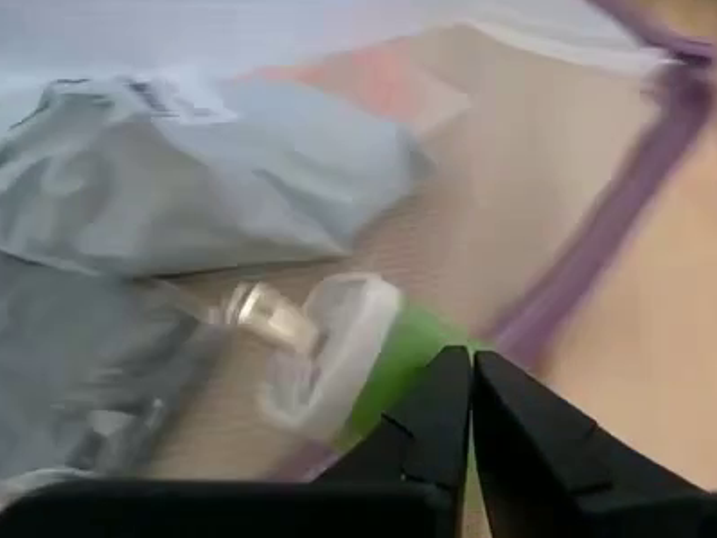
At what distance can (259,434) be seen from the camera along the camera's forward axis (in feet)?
0.473

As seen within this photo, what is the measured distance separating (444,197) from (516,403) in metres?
0.118

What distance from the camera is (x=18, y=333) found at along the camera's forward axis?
0.162m

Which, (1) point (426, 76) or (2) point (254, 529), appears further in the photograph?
(1) point (426, 76)

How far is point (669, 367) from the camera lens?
14.7cm

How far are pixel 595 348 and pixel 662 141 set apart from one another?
0.096m

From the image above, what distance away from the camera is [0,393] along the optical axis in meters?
0.155

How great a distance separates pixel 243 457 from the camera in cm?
14.1

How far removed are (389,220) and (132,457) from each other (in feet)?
0.315

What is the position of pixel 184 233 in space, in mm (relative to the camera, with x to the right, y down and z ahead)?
(-46, -10, 162)

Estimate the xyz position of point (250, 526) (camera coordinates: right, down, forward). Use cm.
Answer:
(-0.6, 1.5, 3.5)

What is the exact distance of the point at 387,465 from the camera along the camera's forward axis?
6.3 centimetres

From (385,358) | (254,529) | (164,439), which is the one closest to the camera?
(254,529)

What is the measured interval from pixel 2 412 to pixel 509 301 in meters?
0.135

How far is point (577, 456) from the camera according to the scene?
0.207 feet

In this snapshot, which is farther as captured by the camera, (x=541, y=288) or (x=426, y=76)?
(x=426, y=76)

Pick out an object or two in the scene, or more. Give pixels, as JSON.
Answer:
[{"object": "clear cap", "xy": [372, 339]}]

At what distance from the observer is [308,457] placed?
5.45 inches
